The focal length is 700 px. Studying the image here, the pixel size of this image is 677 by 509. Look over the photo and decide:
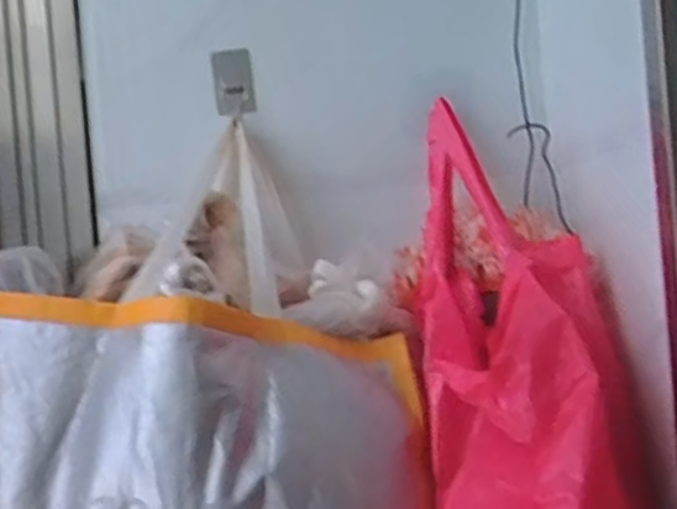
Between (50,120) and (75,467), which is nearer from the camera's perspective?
(75,467)

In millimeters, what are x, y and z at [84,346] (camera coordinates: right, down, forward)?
(-149, 54, 410)

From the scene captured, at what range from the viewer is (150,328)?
1.281 ft

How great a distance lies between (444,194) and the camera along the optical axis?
487 mm

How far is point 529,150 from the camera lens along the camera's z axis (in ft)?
1.534

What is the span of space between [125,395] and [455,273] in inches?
8.77

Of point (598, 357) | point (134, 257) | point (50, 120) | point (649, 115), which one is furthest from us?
point (50, 120)

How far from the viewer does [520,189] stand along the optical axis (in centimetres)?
48.4

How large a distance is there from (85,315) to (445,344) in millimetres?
220

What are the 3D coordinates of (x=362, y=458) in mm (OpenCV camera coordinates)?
(14, 119, 406)

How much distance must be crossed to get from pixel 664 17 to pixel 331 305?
0.813ft

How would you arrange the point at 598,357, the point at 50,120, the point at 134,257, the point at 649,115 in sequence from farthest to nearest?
the point at 50,120, the point at 134,257, the point at 598,357, the point at 649,115

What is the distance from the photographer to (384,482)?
1.326 feet

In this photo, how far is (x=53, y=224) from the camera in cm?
53.4

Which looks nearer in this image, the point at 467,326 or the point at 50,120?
the point at 467,326

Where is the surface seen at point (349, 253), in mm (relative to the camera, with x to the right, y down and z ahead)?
(7, 0, 480)

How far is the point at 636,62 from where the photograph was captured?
1.200ft

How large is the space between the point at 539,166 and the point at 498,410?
0.174 m

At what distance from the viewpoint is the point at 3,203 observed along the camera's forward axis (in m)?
0.533

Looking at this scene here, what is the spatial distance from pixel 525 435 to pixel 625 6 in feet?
0.765

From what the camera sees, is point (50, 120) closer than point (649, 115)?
No

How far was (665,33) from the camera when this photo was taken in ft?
1.103

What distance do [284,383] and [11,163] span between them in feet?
0.946
